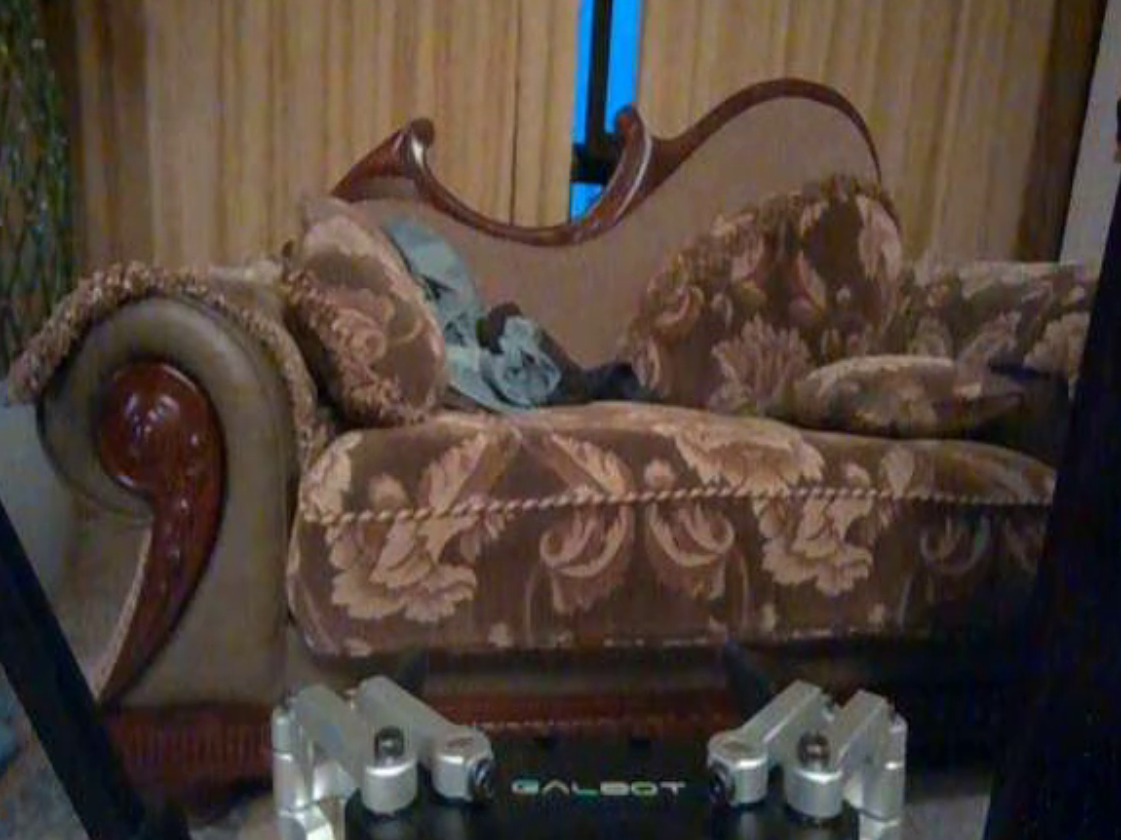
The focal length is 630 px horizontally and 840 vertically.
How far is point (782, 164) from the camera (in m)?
1.83
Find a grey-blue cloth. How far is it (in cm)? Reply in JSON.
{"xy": [519, 377], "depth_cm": 139.0}
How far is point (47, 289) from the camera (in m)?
1.63
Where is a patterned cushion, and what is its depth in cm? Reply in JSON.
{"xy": [786, 289], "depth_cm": 156.7}
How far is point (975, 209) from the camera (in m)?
2.74
